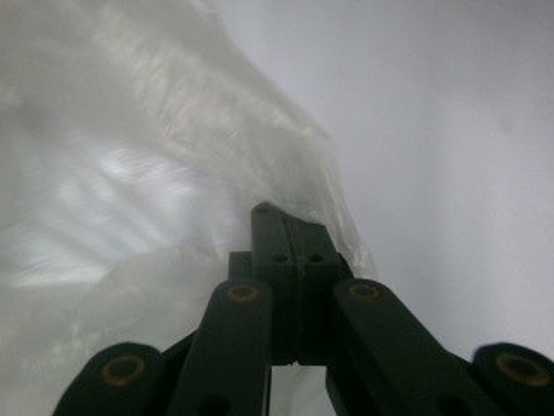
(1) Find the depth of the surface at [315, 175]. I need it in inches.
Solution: approx. 4.4 in
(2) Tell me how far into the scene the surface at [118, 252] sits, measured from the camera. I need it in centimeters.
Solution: approx. 9.5 cm
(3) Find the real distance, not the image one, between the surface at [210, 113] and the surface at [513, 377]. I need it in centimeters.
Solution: approx. 8.9 cm
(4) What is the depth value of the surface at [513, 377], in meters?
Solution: approx. 0.057 m
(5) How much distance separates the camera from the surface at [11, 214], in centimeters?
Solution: approx. 8.8 cm
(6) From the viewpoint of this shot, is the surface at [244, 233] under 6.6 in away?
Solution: yes
